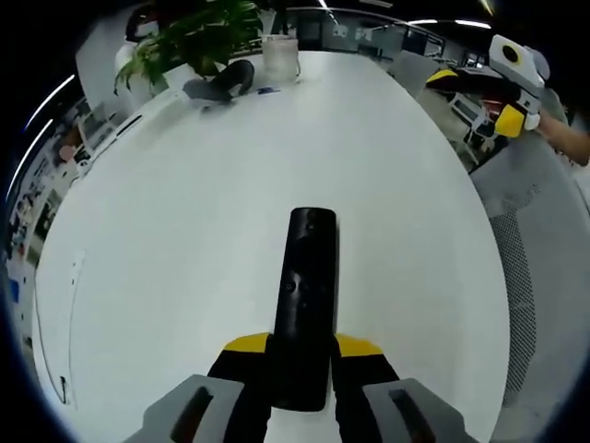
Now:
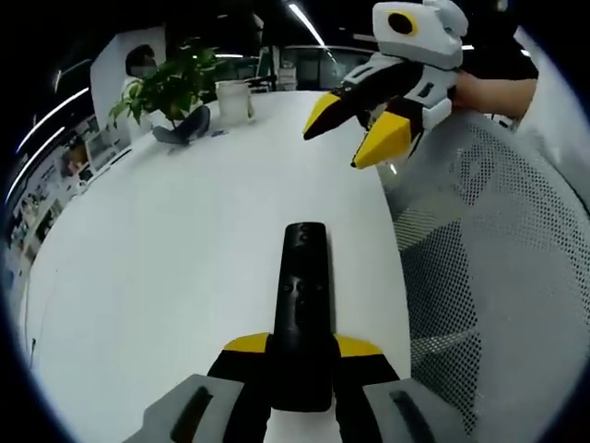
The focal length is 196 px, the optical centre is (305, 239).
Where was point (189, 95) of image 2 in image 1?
[228, 46]
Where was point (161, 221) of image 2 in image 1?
[259, 202]
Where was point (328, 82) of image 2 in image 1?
[333, 42]
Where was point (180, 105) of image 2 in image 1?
[214, 58]
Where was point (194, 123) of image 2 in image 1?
[232, 78]
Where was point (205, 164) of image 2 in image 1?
[278, 126]
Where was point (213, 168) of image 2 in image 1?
[296, 131]
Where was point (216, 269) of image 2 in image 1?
[387, 267]
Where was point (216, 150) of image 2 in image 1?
[281, 110]
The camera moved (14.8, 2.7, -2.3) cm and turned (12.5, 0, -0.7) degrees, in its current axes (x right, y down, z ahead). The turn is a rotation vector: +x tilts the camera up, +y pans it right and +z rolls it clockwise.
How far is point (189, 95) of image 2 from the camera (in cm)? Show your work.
In image 1: (228, 46)
Lens distortion: too large to triangulate
Estimated depth ≈ 35.2 cm
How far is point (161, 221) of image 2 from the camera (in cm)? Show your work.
In image 1: (259, 202)
Lens distortion: too large to triangulate
Estimated depth ≈ 20.9 cm
